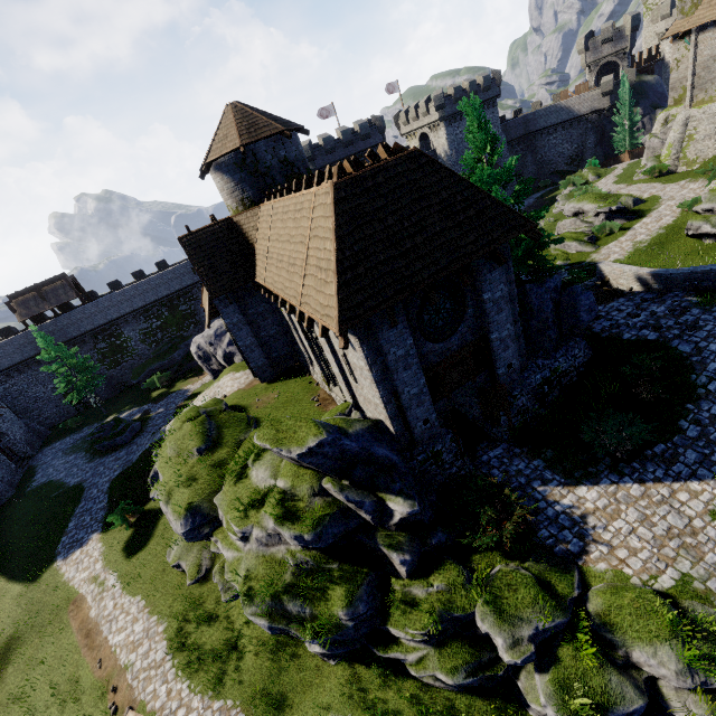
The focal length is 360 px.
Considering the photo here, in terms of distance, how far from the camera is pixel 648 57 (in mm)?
56719

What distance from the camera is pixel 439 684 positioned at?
10156 millimetres

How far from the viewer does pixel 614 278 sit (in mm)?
18109

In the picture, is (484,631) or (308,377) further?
(308,377)

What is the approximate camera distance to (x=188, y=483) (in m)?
15.2

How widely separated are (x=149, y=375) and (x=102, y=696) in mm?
31550

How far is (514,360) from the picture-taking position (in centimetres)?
1295

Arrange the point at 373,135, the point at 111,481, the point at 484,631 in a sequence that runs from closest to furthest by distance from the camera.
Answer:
the point at 484,631
the point at 111,481
the point at 373,135

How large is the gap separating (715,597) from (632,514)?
236cm

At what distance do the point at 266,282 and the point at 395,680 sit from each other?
15611mm

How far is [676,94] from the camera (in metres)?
33.2

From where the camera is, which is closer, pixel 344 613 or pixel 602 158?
pixel 344 613

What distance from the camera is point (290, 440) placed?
36.0 ft

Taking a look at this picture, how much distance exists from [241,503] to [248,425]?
18.4 ft

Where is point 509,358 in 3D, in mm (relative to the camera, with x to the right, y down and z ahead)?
(5422, 20, 12805)

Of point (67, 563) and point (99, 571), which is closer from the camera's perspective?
point (99, 571)

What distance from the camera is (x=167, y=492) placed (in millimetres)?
15672

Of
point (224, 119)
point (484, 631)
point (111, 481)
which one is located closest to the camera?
point (484, 631)

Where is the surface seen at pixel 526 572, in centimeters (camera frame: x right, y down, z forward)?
(464, 590, 986)

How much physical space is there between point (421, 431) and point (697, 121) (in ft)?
129

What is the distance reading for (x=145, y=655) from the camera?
14312mm

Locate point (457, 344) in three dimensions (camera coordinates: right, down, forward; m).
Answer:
(3.30, -0.47, 11.94)

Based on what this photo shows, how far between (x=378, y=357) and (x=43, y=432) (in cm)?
4572
